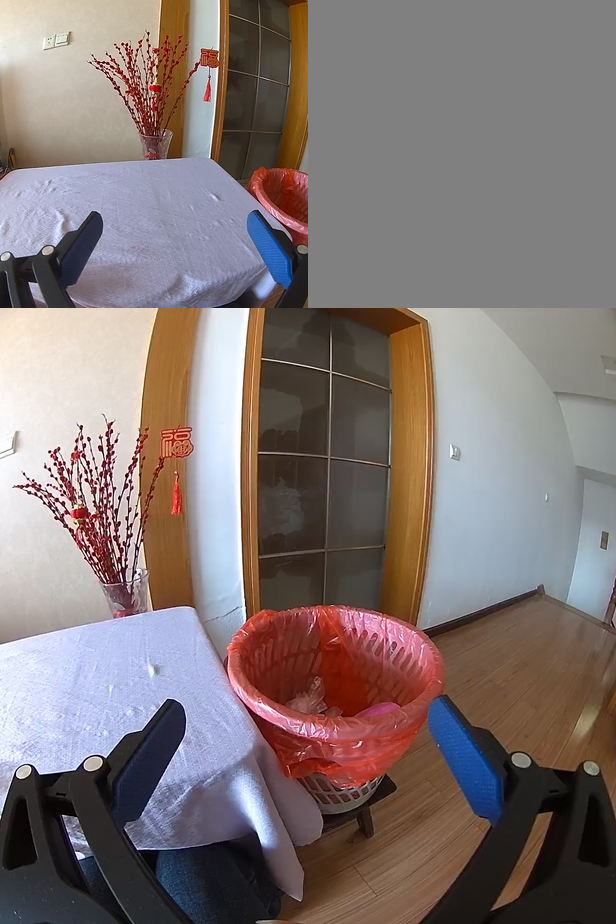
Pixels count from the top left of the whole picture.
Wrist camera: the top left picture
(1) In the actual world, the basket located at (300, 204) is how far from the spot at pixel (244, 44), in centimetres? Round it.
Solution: About 133 centimetres apart.
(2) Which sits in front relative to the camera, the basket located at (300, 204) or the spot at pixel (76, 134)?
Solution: The basket located at (300, 204) is the nearer one.
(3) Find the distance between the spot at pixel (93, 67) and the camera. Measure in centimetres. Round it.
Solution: Maybe 86 centimetres.
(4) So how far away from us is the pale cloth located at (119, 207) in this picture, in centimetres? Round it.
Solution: About 32 centimetres from the camera.
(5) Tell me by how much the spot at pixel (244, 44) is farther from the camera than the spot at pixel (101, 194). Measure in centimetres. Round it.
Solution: Just about 76 centimetres.
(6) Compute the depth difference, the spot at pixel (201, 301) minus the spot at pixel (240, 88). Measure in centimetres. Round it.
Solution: Depth difference is -110 centimetres.
